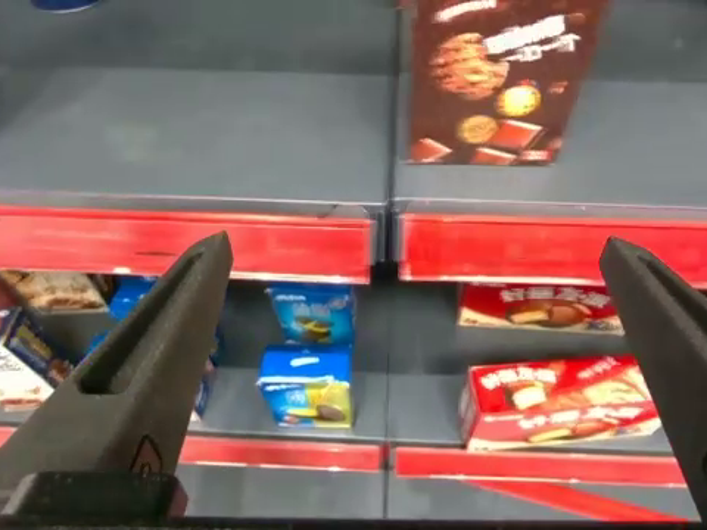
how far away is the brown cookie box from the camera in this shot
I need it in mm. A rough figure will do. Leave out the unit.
257
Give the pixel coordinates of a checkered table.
Checkered table not found.
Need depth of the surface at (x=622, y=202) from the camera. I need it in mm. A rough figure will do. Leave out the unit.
282
